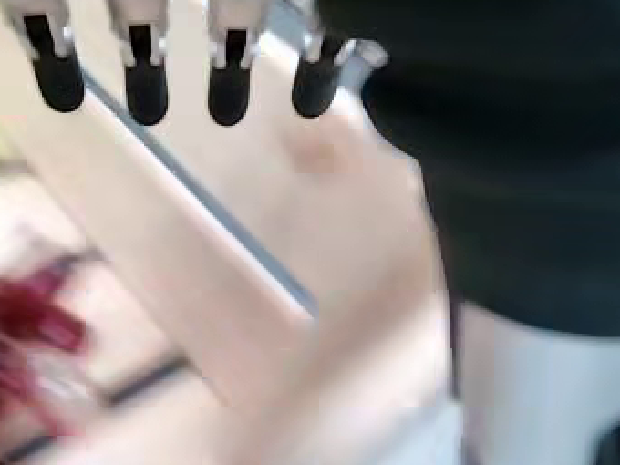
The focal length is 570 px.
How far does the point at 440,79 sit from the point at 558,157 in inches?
0.51

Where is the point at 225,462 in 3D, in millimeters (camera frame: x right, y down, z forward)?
(-30, 84, 199)

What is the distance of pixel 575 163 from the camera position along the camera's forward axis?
0.186 feet

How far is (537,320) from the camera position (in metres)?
0.071

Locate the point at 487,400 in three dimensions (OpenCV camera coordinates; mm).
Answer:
(24, 23, 81)

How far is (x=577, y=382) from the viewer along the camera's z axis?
7.4cm

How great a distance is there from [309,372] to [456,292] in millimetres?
117

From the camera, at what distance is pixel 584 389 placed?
0.243ft

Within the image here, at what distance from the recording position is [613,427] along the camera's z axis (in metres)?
0.077

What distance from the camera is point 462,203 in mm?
68

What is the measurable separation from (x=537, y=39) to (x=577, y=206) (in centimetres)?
1.8

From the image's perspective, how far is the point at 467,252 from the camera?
0.071 m

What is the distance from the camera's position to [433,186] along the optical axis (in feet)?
0.229

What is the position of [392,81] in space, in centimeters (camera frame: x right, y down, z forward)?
(0.8, -1.6, 6.4)

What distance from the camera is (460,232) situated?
0.071m
